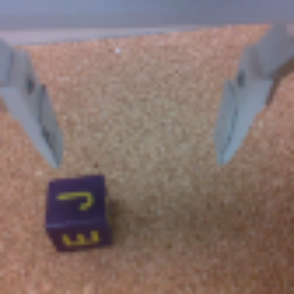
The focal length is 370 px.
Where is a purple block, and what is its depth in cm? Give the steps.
Location: (75, 215)
Endpoints: (72, 181), (80, 247)
Apparent size = sqrt((80 - 72)^2 + (247 - 181)^2) = 66 px
Actual size ≈ 4.1 cm
Distance = focal length * actual size / apparent size = 370 * 4.1 / 66 = 23.0 cm
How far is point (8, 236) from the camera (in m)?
0.249
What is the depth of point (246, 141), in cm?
28.8
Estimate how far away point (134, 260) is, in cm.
23.3
